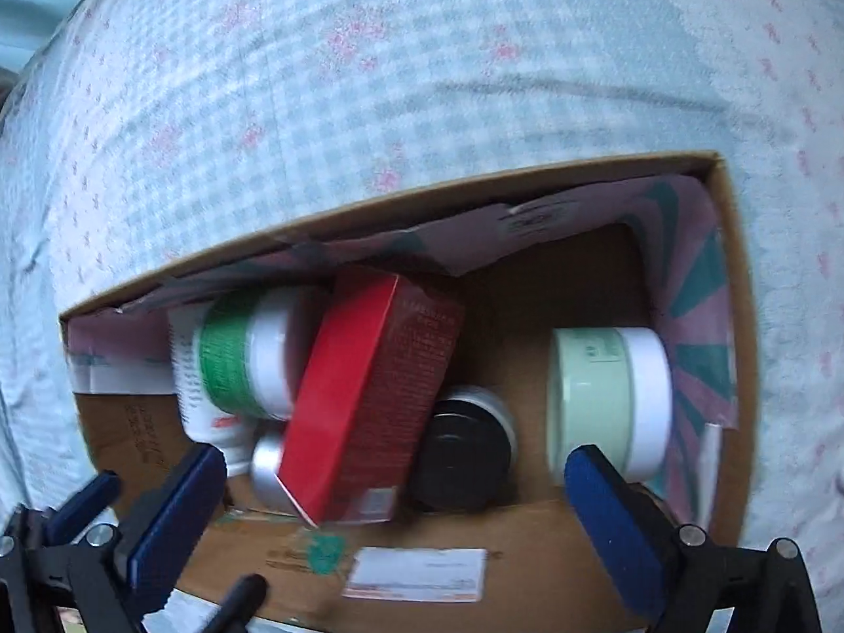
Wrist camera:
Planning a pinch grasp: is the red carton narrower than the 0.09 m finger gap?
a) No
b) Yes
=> b
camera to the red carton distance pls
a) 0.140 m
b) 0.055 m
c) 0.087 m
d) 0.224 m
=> a
